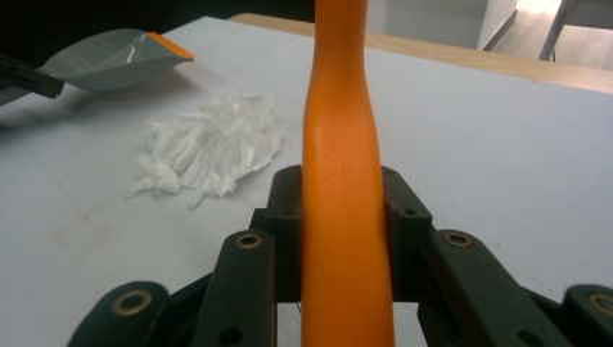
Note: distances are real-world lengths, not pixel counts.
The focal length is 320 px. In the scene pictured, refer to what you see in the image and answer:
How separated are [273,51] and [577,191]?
401 mm

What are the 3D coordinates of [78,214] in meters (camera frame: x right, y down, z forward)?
(-0.193, 0.035, 0.265)

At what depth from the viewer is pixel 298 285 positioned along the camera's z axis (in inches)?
3.16

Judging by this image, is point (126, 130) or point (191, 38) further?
point (191, 38)

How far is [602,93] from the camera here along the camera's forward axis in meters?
0.311

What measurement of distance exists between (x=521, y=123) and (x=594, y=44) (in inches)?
78.30

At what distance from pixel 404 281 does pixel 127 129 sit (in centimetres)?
36.7

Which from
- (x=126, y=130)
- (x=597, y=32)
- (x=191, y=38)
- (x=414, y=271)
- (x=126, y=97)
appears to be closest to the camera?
(x=414, y=271)

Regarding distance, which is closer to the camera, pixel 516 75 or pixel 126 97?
pixel 516 75

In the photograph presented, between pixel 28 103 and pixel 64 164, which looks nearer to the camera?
pixel 64 164

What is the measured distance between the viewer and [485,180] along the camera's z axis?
0.246 m

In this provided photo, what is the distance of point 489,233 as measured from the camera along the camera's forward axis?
211mm

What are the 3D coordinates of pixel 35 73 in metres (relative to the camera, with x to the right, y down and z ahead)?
(-0.316, -0.117, 0.365)

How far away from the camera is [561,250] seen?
0.196 meters

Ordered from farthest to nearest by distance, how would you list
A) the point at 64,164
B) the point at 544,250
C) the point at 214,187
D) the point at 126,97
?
the point at 126,97 > the point at 64,164 > the point at 214,187 > the point at 544,250

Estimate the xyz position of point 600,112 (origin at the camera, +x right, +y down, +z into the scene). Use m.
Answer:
(0.274, -0.057, 0.290)

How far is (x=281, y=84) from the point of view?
396 mm

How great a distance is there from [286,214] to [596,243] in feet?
0.742

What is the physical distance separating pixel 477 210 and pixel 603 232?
0.243 ft

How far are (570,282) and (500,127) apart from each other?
0.153 m

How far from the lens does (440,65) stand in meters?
0.388

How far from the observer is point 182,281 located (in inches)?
8.23

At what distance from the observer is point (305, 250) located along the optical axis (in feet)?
0.264
